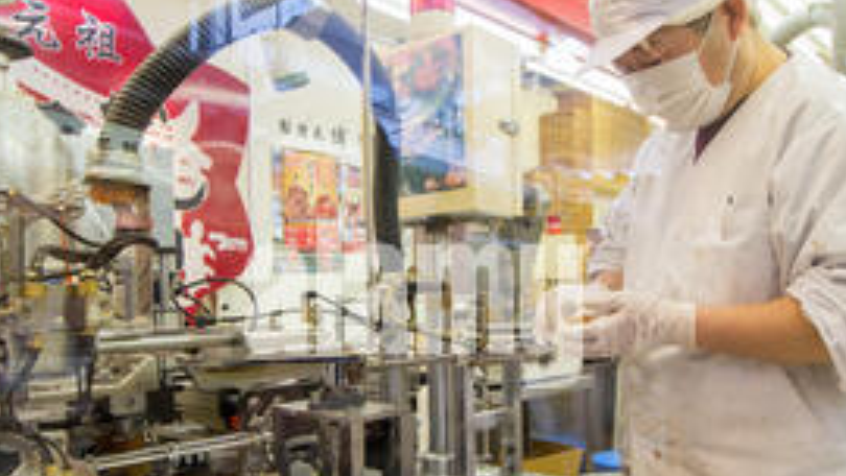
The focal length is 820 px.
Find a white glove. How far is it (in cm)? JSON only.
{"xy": [634, 327], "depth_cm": 101.6}
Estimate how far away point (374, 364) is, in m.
1.251
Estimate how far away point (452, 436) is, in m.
1.377
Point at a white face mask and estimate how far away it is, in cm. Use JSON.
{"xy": [681, 92], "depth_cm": 101.9}
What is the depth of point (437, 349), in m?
1.349
